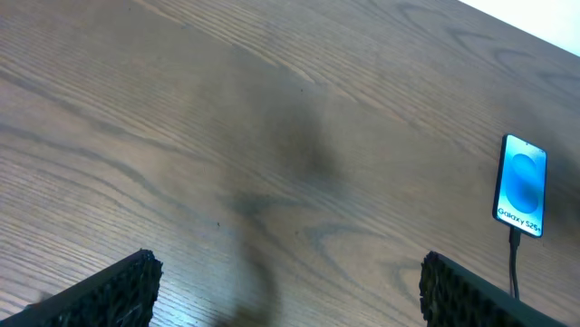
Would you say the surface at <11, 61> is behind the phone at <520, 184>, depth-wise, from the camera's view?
No
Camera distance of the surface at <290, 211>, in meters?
In this image, the depth of the surface at <290, 211> is roughly 0.372 meters.
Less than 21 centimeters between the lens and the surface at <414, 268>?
No
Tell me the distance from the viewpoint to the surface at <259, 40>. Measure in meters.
From the lens, the surface at <259, 40> is about 0.456 meters away.
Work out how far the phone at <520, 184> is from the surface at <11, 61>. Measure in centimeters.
The estimated distance from the surface at <11, 61> to the phone at <520, 184> is 72.8 centimeters.
